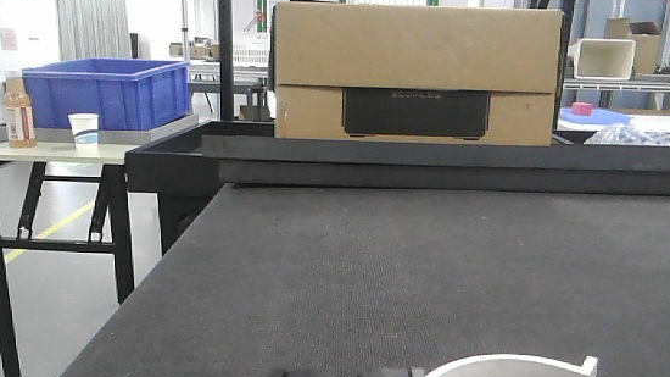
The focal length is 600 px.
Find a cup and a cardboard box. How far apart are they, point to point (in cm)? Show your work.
Cup: at (83, 128), depth ~ 142.6 cm
Cardboard box: at (417, 72), depth ~ 95.5 cm
Gap in the image plane ~ 72.3 cm
Depth gap = 142.6 - 95.5 = 47.1 cm
Distance = sqrt(gap in the image plane**2 + depth gap**2) = sqrt(72.3**2 + 47.1**2) = 86.3 cm
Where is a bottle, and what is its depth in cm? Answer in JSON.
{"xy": [15, 107], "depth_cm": 142.1}
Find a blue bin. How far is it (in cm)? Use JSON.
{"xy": [106, 92], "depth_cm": 150.1}
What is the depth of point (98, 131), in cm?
145.2
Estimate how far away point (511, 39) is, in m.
0.944
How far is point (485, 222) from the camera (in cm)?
81.6
